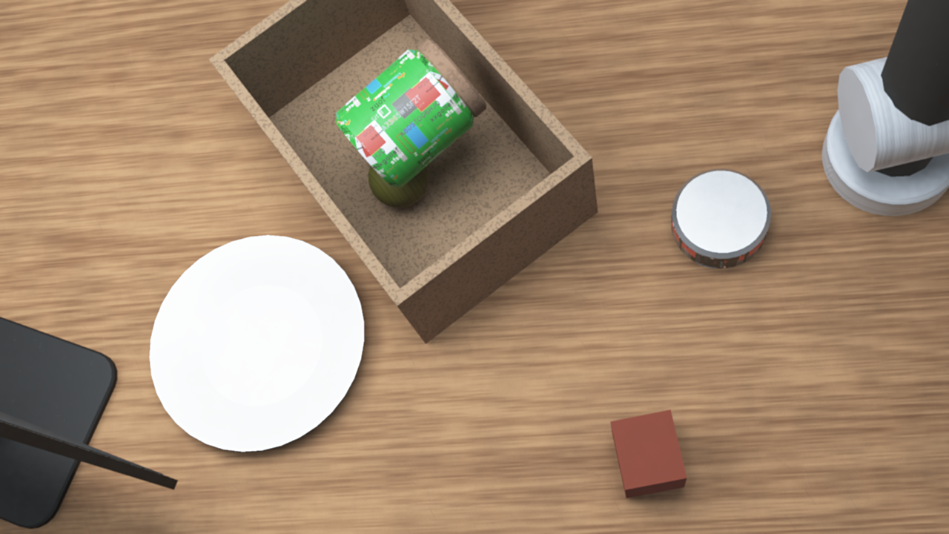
Operator: Would you say the block seen at <649, 454> sits under 40 inches away from the camera?
Robot: yes
Operator: Give me the depth of the can seen at <720, 218>. Measure in inches.
Robot: about 36.3 inches
Operator: How far does the camera sit from the spot at pixel <35, 182>? Measure in inches.
Robot: about 42.6 inches
